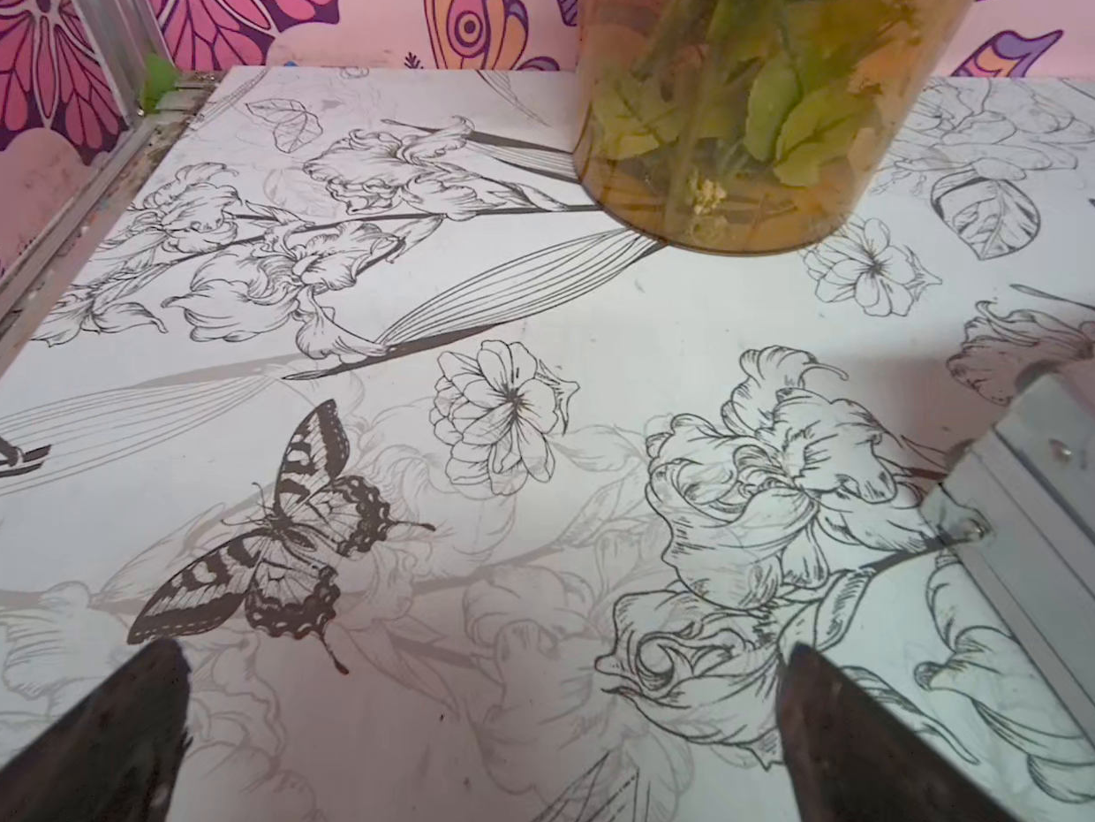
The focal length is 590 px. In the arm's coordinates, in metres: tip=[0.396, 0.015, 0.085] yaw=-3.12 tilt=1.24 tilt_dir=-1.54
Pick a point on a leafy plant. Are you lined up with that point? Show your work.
Leafy plant: pixel (764, 49)
Spot straight below the gripper: (492, 779)
Offset right in the picture ≈ 0.104 m
Offset up in the picture ≈ 0.190 m
Picture right, in the arm's axes = (cos(yaw), sin(yaw)) = (cos(-3.12), sin(-3.12)) = (-1.000, -0.022)
Picture up, in the arm's axes = (-sin(yaw), cos(yaw)) = (0.022, -1.000)
Move = offset right × picture right + offset up × picture up = 0.104 × (-1.000, -0.022) + 0.190 × (0.022, -1.000) = (-0.100, -0.192) m
Goal = tip + move = (0.396, 0.015) + (-0.100, -0.192) = (0.296, -0.177) m
Distance to move = √((-0.100)² + (-0.192)²) = 0.216 m
Lined up (within 0.02 m)? 0.216 ≥ 0.02, so no
